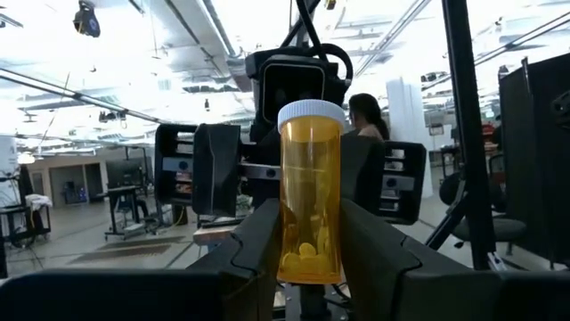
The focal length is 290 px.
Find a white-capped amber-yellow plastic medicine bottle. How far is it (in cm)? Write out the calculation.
Location: (310, 193)
Edge pixels: (309, 284), (311, 100)
Apparent size = sqrt((311 - 309)^2 + (284 - 100)^2) = 184 px
Physical size ≈ 6.1 cm
Distance from the camera = focal length * physical size / apparent size = 290 * 6.1 / 184 = 9.6 cm
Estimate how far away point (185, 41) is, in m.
4.045
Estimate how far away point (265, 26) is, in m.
3.738
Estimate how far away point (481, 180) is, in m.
0.568
